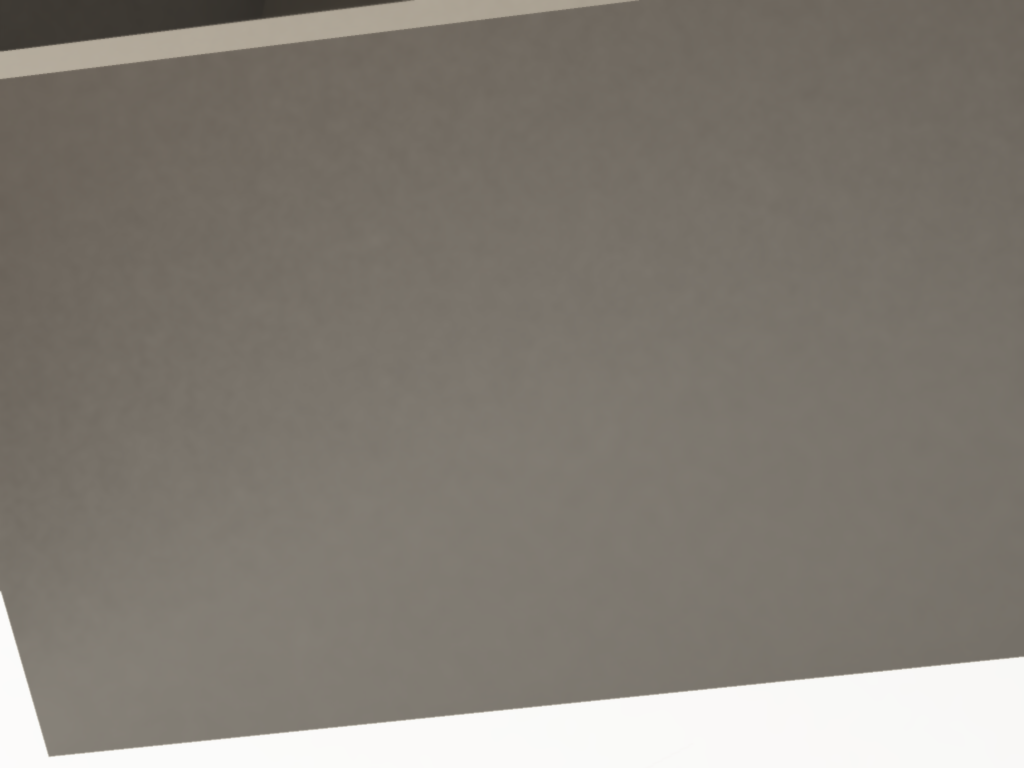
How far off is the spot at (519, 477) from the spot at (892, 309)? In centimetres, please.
6.2
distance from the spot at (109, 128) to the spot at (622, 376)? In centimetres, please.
8.4
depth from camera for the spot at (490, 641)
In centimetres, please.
43.0
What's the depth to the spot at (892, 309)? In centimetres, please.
39.7
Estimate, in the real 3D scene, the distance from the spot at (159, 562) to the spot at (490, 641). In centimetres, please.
5.4
